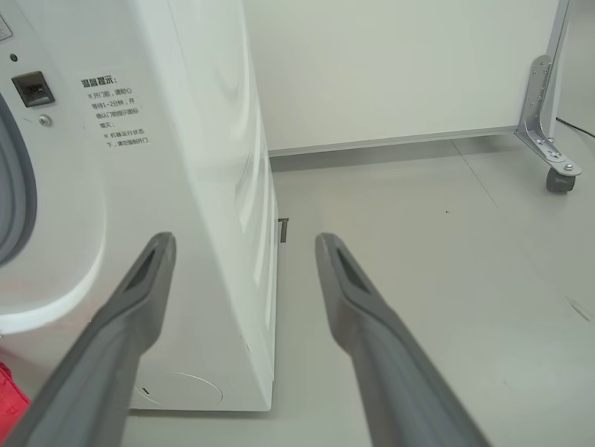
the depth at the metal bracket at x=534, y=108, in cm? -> About 85.6 centimetres.
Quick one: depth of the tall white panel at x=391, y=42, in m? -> The tall white panel at x=391, y=42 sits about 0.767 metres away.
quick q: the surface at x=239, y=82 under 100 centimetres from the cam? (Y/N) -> Y
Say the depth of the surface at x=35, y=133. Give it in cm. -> I'd say 21.8 centimetres.
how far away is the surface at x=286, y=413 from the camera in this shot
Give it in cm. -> 47.2 centimetres from the camera.
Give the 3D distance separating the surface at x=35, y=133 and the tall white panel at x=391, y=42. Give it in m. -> roughly 0.721 metres
